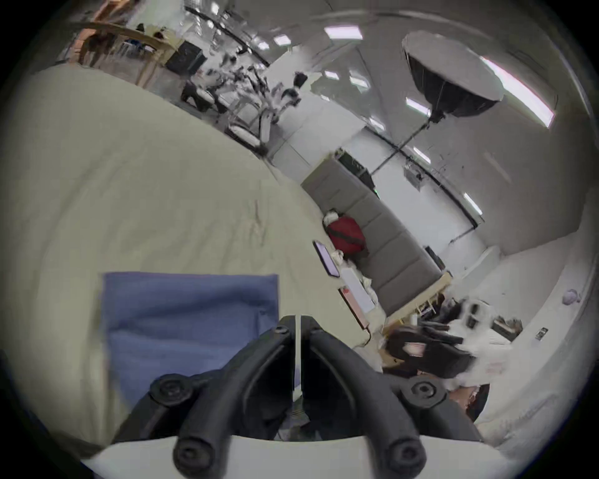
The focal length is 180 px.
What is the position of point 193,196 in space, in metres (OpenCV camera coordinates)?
(-0.219, -0.091, 0.318)

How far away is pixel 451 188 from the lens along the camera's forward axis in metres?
4.80

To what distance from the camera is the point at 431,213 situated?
5.45 m

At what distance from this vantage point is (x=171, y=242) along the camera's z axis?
0.22 metres

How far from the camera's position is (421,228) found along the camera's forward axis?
5.68 metres

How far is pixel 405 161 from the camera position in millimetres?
5959

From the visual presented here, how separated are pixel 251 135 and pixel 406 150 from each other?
262.76 inches

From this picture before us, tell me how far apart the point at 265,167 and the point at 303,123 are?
269.9 cm

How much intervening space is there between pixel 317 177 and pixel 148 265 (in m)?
1.27

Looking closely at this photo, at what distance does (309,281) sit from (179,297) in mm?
344

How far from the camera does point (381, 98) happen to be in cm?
552.3

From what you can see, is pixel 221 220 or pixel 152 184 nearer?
pixel 152 184

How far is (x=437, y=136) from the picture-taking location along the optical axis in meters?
4.17

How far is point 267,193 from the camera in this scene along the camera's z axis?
677mm

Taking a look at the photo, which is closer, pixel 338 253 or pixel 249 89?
pixel 338 253

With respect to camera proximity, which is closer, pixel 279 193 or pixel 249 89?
pixel 279 193

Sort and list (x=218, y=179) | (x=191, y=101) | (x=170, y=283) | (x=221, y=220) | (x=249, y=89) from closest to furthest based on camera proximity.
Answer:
(x=170, y=283)
(x=221, y=220)
(x=218, y=179)
(x=191, y=101)
(x=249, y=89)

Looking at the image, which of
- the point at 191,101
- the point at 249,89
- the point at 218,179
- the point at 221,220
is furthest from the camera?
the point at 249,89

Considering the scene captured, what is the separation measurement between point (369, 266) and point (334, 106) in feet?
10.18

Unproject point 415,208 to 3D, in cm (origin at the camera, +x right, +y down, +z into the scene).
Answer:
(441.8, -121.2, 580.4)

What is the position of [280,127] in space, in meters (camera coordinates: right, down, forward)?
(-0.401, -2.350, 3.219)

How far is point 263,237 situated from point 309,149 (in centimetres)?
288.4

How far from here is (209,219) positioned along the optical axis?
12.48 inches
